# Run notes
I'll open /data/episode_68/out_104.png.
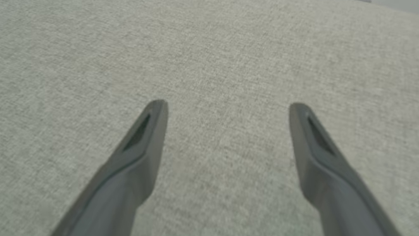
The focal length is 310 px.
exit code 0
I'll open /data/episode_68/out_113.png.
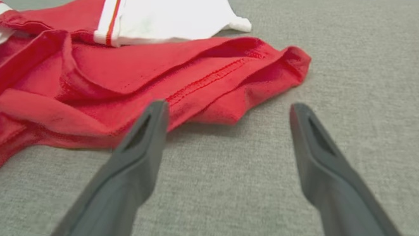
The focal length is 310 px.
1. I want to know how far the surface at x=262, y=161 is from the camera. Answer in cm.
roughly 16.2 centimeters
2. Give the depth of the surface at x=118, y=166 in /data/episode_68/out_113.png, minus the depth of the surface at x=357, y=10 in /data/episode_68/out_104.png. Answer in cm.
-13.8 centimeters
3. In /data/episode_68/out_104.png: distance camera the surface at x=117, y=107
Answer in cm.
roughly 14.6 centimeters
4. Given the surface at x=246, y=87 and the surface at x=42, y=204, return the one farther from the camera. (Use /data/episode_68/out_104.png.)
the surface at x=246, y=87
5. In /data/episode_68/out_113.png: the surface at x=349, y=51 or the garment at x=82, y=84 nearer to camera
the garment at x=82, y=84
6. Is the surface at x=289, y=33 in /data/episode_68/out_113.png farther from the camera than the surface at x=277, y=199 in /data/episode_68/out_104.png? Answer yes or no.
yes
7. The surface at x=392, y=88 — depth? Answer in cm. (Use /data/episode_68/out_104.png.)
roughly 14.9 centimeters
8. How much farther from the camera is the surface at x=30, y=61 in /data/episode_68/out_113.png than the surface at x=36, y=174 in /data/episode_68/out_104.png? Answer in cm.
6.9 centimeters
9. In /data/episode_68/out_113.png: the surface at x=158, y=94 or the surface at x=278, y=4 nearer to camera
the surface at x=158, y=94
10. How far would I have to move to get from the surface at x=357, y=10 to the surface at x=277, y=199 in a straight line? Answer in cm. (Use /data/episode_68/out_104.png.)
roughly 17.6 centimeters
